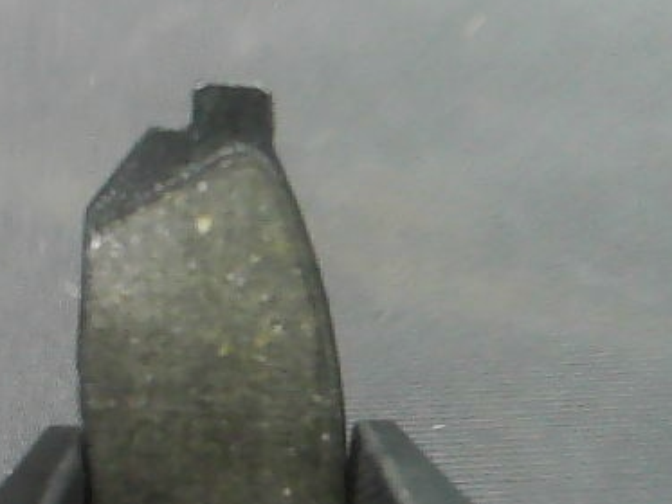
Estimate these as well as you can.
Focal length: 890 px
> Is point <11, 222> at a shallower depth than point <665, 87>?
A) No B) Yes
B
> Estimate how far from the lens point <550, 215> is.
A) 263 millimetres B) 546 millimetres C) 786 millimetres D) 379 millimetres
D
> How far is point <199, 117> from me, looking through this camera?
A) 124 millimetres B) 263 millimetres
A
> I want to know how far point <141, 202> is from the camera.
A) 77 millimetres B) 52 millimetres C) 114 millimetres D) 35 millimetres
C
